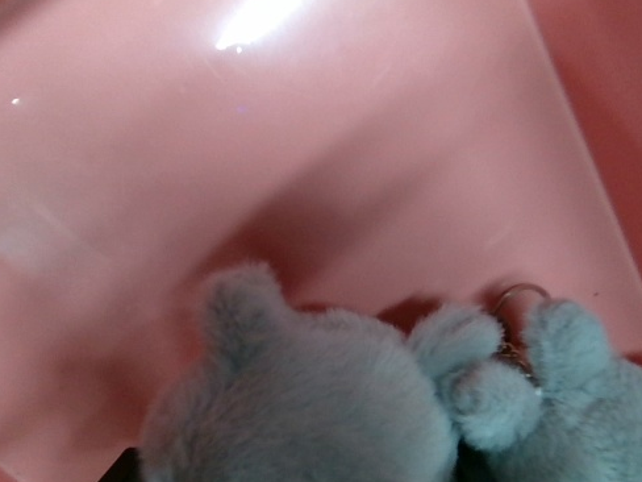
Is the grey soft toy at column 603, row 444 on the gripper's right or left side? Right, as far as I can tell.
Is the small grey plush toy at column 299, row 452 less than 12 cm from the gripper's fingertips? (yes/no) Yes.
